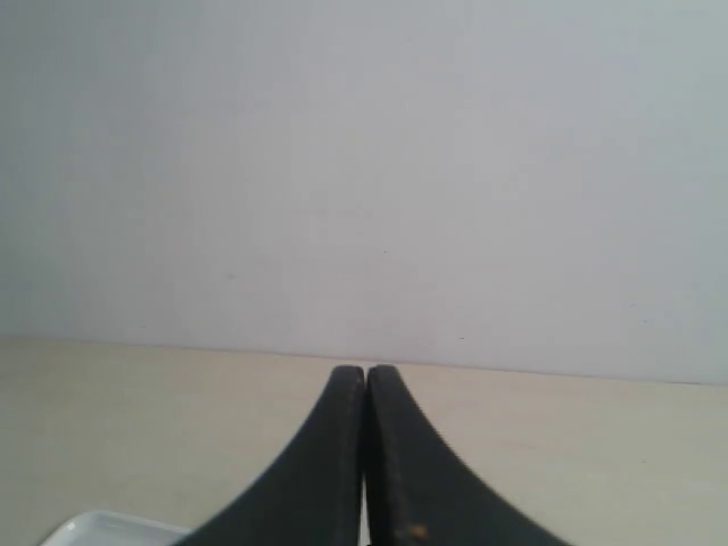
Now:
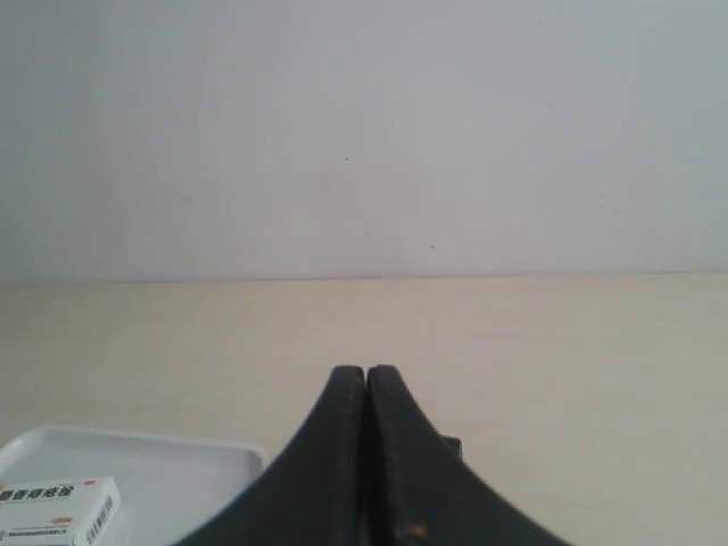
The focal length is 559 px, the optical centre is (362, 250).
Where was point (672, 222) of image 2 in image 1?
[703, 335]
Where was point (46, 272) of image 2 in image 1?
[97, 332]
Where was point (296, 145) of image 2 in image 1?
[341, 237]
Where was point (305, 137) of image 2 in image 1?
[350, 231]
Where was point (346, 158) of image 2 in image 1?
[388, 253]
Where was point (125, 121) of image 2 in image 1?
[184, 205]
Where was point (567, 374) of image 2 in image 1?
[596, 492]
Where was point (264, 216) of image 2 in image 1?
[306, 298]
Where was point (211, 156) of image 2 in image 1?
[260, 241]
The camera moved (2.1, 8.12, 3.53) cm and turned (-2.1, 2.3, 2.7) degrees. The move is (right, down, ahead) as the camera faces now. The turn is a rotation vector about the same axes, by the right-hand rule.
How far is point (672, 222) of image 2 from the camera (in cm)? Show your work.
Match in image 1: (703, 335)
Lens distortion: small
With the camera's turn undone = (703, 335) rotated by (2.1, -2.3, -2.7) degrees = (675, 297)
Parallax in y = 297 - 222 = 75 px
Pixels from centre = 297 - 250 = 47 px
Depth = (focal length × move down - pixels from centre × move ahead) / parallax = (559 × 8.12 - 47 × 3.53) / 75 = (4539.08 - 165.91) / 75 = 4373.17 / 75 = 58.3 cm
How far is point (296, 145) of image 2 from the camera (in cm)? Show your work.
Match in image 1: (341, 237)
Lens distortion: small
With the camera's turn undone = (341, 237) rotated by (2.1, -2.3, -2.7) degrees = (317, 218)
Parallax in y = 218 - 145 = 73 px
Pixels from centre = 218 - 250 = -32 px
Depth = (focal length × move down - pixels from centre × move ahead) / parallax = (559 × 8.12 - (-32) × 3.53) / 73 = (4539.08 - (-112.96)) / 73 = 4652.04 / 73 = 63.7 cm
